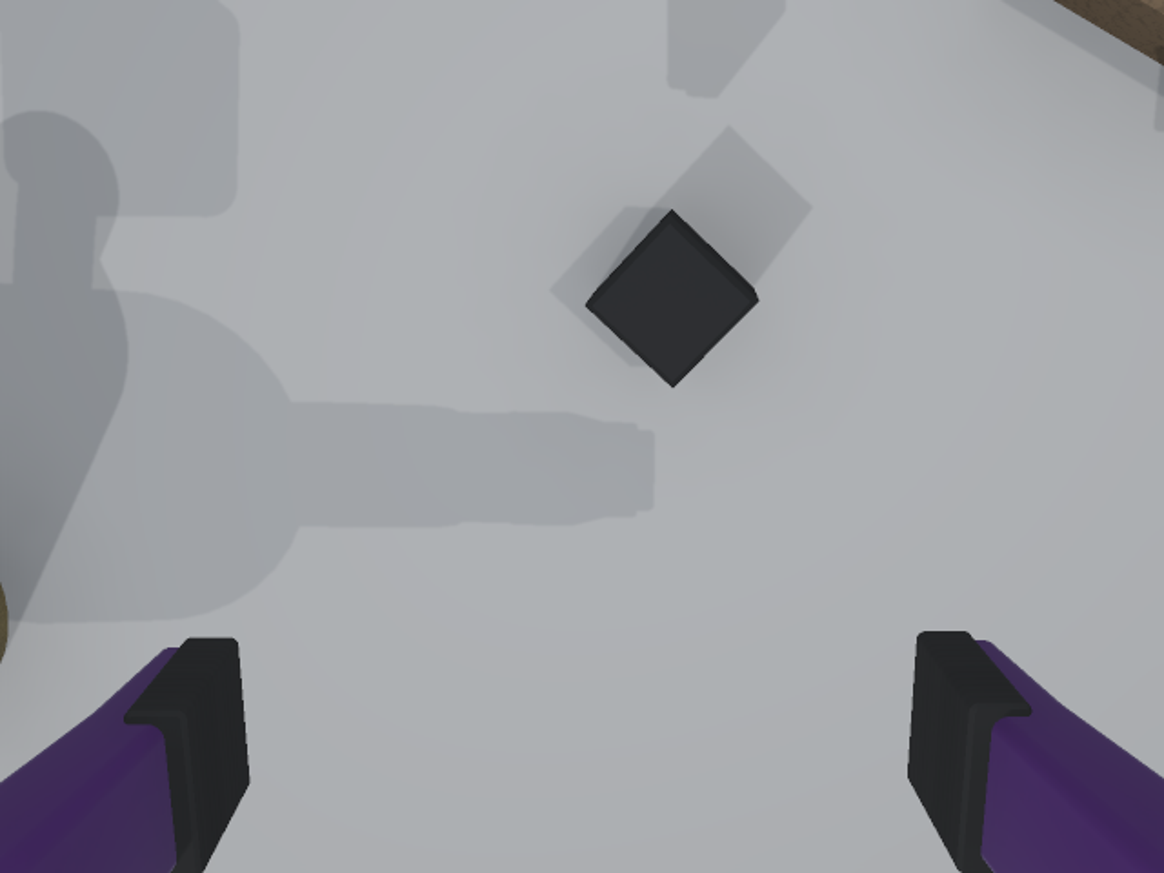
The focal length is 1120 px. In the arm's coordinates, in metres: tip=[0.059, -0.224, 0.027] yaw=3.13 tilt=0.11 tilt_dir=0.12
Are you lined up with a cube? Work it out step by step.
Cube: at (672, 299)
Going straight down, the gripper lands at: (630, 463)
Gap right in the picture ≈ 0.010 m
Gap up in the picture ≈ 0.039 m
Picture right, in the arm's axes = (cos(yaw), sin(yaw)) = (cos(3.13), sin(3.13)) = (-1.000, 0.012)
Picture up, in the arm's axes = (-sin(yaw), cos(yaw)) = (-0.012, -1.000)
Move = gap right * picture right + gap up * picture up = 0.010 * (-1.000, 0.012) + 0.039 * (-0.012, -1.000) = (-0.010, -0.039) m
Target = tip + move = (0.059, -0.224) + (-0.010, -0.039) = (0.049, -0.263) m
Length of the move = sqrt((-0.010)^2 + (-0.039)^2) = 0.040 m
Lined up (within 0.02 m)? 0.040 >= 0.02, so no
